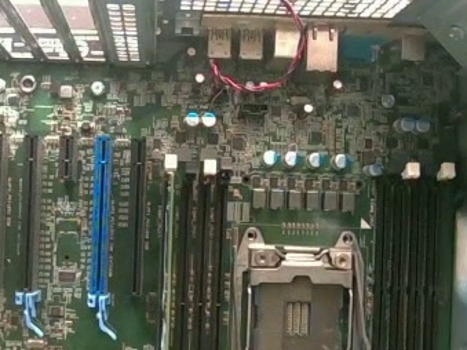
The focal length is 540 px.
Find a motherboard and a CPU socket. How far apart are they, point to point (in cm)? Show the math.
Motherboard: at (156, 245), depth ~ 32.2 cm
CPU socket: at (299, 339), depth ~ 31.8 cm
Gap in the image plane ~ 10.1 cm
Depth gap = 32.2 - 31.8 = 0.4 cm
Total distance = sqrt(gap in the image plane**2 + depth gap**2) = sqrt(10.1**2 + 0.4**2) = 10.1 cm
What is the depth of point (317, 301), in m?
0.32
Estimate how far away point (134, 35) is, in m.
0.27
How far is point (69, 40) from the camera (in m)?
0.28
